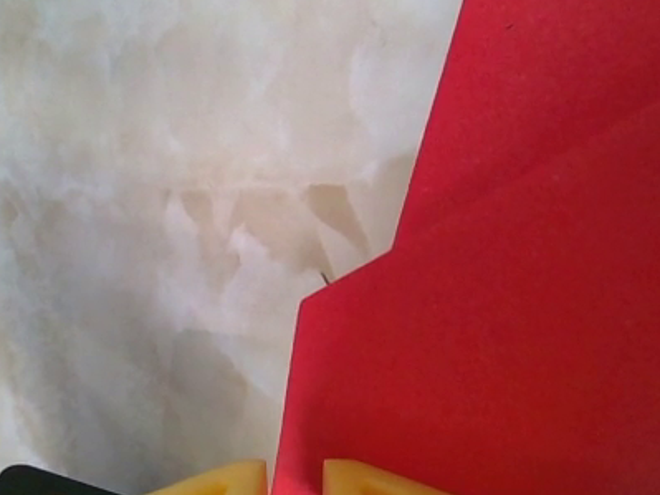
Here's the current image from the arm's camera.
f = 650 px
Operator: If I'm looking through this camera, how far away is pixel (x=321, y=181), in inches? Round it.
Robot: The camera is 4 in from pixel (x=321, y=181).
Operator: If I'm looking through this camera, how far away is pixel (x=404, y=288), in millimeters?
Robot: Depth: 90 mm.
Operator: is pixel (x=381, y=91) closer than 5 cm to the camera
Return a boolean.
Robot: false
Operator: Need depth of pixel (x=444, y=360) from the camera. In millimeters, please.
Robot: Depth: 87 mm.
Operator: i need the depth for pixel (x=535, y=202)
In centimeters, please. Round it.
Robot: Maybe 8 cm.
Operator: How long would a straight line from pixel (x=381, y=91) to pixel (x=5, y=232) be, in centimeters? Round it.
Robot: Estimated: 15 cm.
